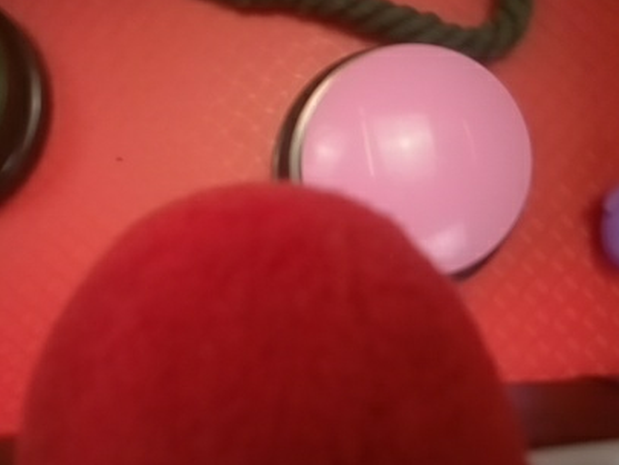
How long would a straight line from pixel 239,19 to pixel 263,14 be? Give it in centimetres.
Answer:
roughly 1.0cm
What's the depth of pixel 248,66 in this frame? Give it in centimetres.
Answer:
roughly 20.8cm
Need depth of pixel 239,19 from the camera. Give it in centimetres.
Answer:
roughly 21.0cm
Can you estimate how far pixel 552,75 is from pixel 112,164? Give it in centimetres.
Answer:
roughly 18.2cm
Report the depth value at pixel 263,14. Give it in centimetres.
Answer:
roughly 21.0cm
How far is it from pixel 109,20 over to pixel 248,66? Give it in centimetres.
Answer:
roughly 6.1cm
depth of pixel 112,164
Give it in centimetres.
Answer:
roughly 20.3cm
